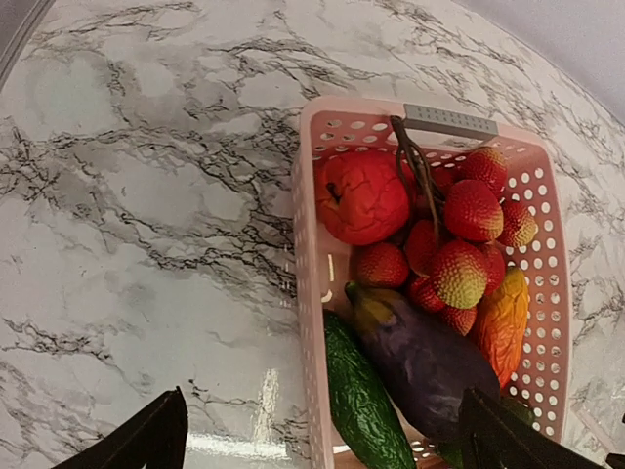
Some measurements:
1. The orange-red fruit near (472, 214) is where the pink basket near (335, 124) has to end up. Which way does it move, left or right?
Right.
2. In the camera view, which horizontal direction from the dark green cucumber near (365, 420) is the gripper in?
Left.
3. Would the fingertips go beyond being level with the dark green cucumber if the gripper moved 0.03 m the way it points?
No.
